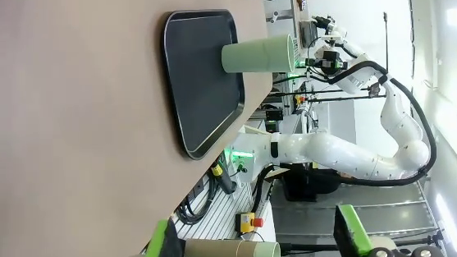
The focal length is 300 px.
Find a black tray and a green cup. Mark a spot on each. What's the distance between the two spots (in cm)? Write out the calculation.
Black tray: pixel (207, 95), depth ≈ 59.5 cm
Green cup: pixel (272, 54), depth ≈ 62.6 cm
Difference across the image ≈ 16.1 cm
Depth difference = 62.6 − 59.5 = 3.1 cm
Total distance = √(difference across the image² + depth difference²) = √(16.1² + 3.1²) = 16.4 cm
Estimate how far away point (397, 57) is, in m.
3.329
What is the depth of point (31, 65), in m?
0.215
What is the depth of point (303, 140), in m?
1.053
